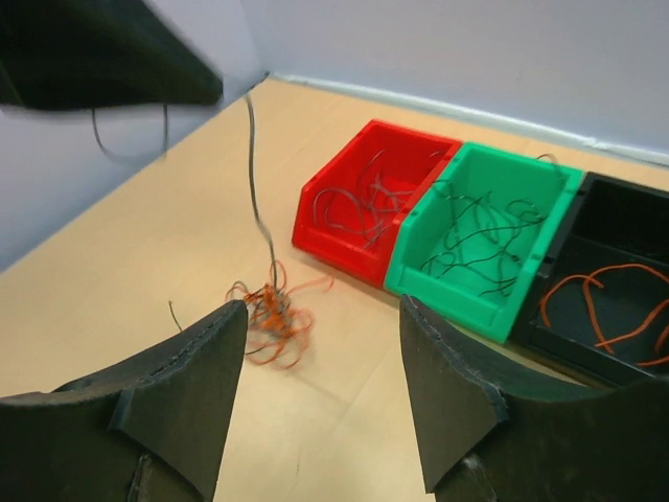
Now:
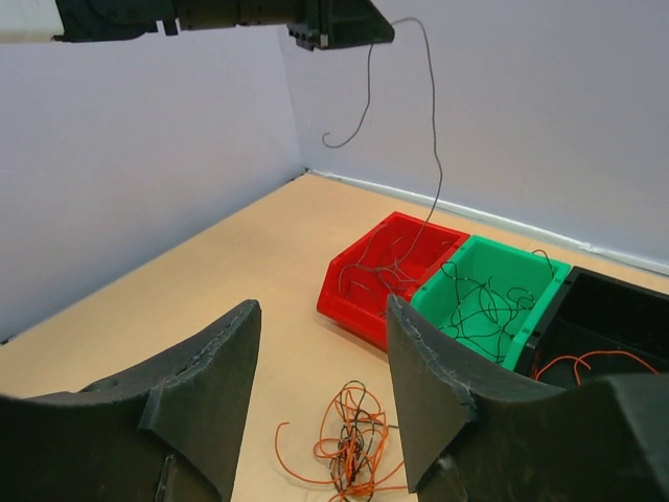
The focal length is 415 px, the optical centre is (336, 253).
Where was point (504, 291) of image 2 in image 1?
[504, 205]
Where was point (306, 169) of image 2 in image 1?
[267, 74]
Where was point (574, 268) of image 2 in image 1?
[588, 174]
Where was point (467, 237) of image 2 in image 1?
[460, 146]
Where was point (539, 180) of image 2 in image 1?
[540, 66]
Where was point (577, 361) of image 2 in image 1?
[587, 280]
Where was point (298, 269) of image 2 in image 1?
[267, 196]
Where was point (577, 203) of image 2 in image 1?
[584, 91]
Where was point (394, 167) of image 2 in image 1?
[368, 63]
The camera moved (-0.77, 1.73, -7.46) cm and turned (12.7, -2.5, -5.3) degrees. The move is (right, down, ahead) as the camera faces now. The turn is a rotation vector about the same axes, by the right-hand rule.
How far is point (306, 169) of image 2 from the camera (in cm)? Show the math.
Match in image 1: (267, 74)
Lens distortion: small
With the camera's turn undone = (267, 74) rotated by (-12.7, 2.5, 5.3) degrees = (301, 171)
Disparity in x = 301 - 306 = -5 px, too small to triangulate
Estimated depth ≈ 99.2 cm
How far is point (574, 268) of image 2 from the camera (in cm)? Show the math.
Match in image 1: (588, 174)
Lens distortion: small
With the camera's turn undone = (588, 174) rotated by (-12.7, 2.5, 5.3) degrees = (613, 291)
Disparity in x = 613 - 574 = 39 px
Pixels from centre = 613 - 336 = 277 px
Depth = (focal length * move right - pixels from centre * move ahead) / disparity = (415 * (-0.77) - 277 * (-7.46)) / 39 = (-319.55 - (-2066.42)) / 39 = 1746.87 / 39 = 44.8 cm
